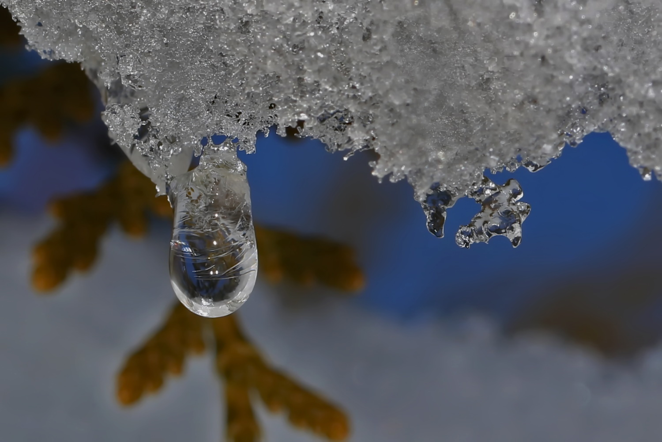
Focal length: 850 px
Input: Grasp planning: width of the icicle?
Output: 0.6 cm
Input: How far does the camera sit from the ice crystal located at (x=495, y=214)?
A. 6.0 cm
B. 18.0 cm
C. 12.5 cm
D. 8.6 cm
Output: A.
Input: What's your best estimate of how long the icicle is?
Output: 1.2 cm
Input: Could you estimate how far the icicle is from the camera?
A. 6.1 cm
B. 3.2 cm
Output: A.
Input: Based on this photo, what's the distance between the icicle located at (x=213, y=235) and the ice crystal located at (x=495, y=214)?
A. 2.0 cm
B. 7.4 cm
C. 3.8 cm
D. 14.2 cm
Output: A.
